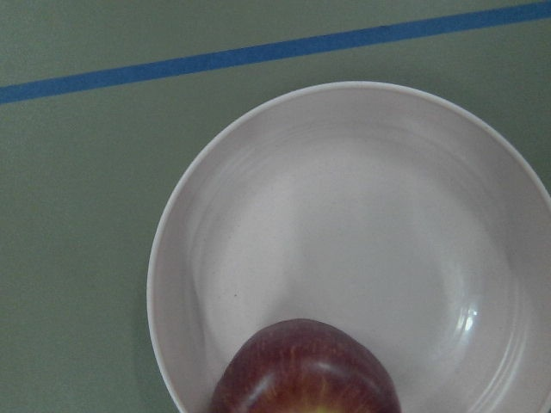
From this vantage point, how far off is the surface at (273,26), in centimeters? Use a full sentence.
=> The surface at (273,26) sits 22.8 cm from the camera.
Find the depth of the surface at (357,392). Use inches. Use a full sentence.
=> Measured from the camera, the surface at (357,392) is 5.5 in away.
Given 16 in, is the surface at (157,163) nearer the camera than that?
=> yes
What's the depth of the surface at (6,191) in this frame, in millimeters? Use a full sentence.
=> The range from the camera to the surface at (6,191) is 223 mm.
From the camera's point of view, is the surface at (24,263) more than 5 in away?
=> yes
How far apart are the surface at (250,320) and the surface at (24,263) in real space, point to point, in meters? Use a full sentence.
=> As the crow flies, the surface at (250,320) to the surface at (24,263) is 0.129 m.
